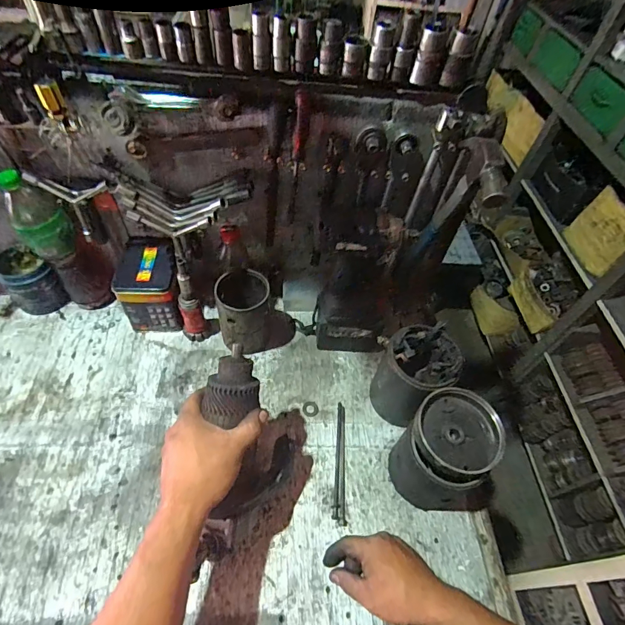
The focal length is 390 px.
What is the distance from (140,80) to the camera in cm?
50.8

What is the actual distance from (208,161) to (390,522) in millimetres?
605

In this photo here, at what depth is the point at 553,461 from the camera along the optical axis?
1.463 metres

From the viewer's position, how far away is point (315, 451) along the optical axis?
24.65 inches

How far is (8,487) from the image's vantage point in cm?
56.2

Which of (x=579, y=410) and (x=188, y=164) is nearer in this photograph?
(x=188, y=164)

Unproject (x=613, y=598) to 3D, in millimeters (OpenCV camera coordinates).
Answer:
(696, 659, 904)

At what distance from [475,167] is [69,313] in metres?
0.749

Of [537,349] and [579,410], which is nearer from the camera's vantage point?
[579,410]

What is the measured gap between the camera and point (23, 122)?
51.3cm

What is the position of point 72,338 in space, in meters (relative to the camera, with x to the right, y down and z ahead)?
(-0.440, 0.048, 0.720)

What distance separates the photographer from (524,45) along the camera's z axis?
1.478 m

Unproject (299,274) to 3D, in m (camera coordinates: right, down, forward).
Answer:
(-0.027, -0.079, 0.819)

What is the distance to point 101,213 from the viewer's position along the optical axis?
68.0 centimetres

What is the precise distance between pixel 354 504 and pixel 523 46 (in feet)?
5.711

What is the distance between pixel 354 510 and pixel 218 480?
259mm

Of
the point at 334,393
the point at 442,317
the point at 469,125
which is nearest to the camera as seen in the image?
the point at 469,125

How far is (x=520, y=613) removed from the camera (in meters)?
1.213

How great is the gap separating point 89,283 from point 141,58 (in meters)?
0.413

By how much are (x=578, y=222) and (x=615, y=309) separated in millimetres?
304

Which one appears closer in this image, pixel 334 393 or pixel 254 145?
pixel 254 145

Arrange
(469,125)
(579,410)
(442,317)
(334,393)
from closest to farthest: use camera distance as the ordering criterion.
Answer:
1. (469,125)
2. (334,393)
3. (579,410)
4. (442,317)

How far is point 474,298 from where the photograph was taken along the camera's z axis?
185.8cm
